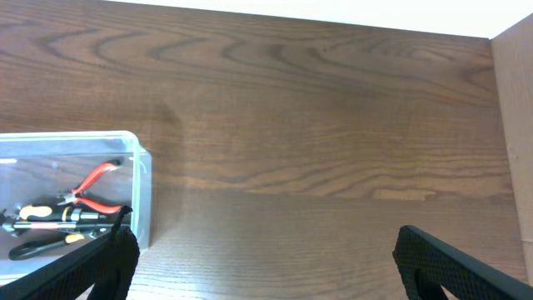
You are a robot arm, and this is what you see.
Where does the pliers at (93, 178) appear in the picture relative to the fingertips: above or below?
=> above
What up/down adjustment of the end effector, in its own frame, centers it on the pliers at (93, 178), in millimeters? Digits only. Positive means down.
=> 152
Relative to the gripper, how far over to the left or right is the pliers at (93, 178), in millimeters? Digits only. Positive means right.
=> -277
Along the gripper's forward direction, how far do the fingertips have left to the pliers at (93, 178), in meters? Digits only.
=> 0.299
